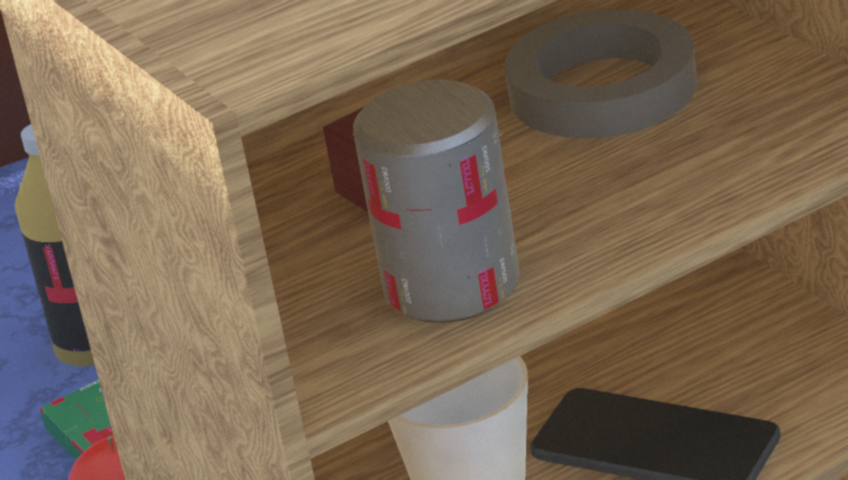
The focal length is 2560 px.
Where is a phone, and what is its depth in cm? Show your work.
Location: (653, 439)
Edges: (545, 422), (766, 460)
Size in pixels = √((766 - 545)² + (460 - 422)²) = 224 px
Real size ≈ 14.2 cm
Distance from the camera = focal length × real size / size in pixels = 2560 × 14.2 / 224 = 162.3 cm
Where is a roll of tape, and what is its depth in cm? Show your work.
Location: (604, 101)
Edges: (507, 84), (695, 63)
Size in pixels = √((695 - 507)² + (84 - 63)²) = 189 px
Real size ≈ 11.1 cm
Distance from the camera = focal length × real size / size in pixels = 2560 × 11.1 / 189 = 150.3 cm
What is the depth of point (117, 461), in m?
1.84
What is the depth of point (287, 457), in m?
1.28
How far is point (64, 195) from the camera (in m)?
1.44
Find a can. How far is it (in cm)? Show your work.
Location: (437, 200)
Edges: (418, 81), (455, 321)
Size in pixels = √((455 - 418)² + (321 - 81)²) = 243 px
Real size ≈ 12.8 cm
Distance from the camera = focal length × real size / size in pixels = 2560 × 12.8 / 243 = 134.8 cm
